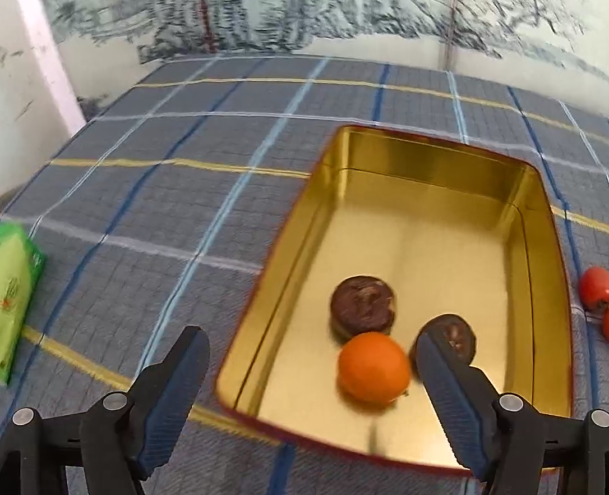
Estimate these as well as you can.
Operator: What's the camera's distance to the gold tin at pixel <540, 264> in cm? Format: JSON
Robot: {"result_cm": 20.4}
Operator: State how much farther from the camera the orange at pixel <373, 368> is than pixel <517, 417>. Report lengths in cm. Format: JSON
Robot: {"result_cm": 10.1}
Operator: Would you say pixel <452, 164> is behind pixel <195, 337>, depth-wise, from the camera's view? Format: JSON
Robot: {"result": true}
Operator: How far from the camera would you say pixel <181, 88> is in cm? Format: JSON
Robot: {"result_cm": 47.3}
